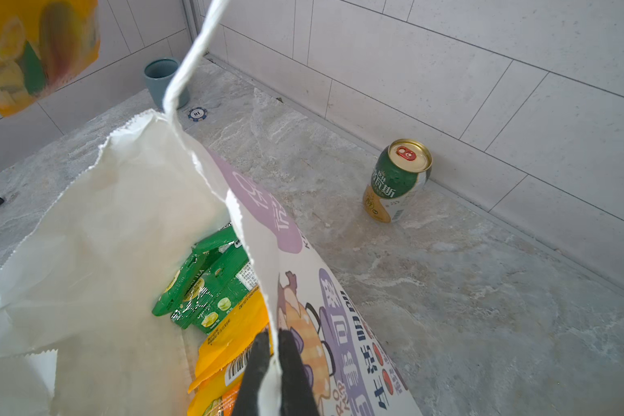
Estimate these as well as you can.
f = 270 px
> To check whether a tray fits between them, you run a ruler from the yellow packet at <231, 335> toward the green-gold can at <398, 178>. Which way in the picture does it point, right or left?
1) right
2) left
1
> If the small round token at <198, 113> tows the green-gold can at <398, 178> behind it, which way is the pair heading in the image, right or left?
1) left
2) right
1
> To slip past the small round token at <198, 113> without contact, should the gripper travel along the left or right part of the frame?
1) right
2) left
1
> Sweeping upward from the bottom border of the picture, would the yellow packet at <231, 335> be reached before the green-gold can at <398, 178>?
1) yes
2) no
1
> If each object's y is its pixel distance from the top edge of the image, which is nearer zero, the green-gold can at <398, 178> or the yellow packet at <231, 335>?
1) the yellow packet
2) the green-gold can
2
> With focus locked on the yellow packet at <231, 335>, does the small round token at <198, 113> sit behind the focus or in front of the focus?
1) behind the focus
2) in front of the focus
1
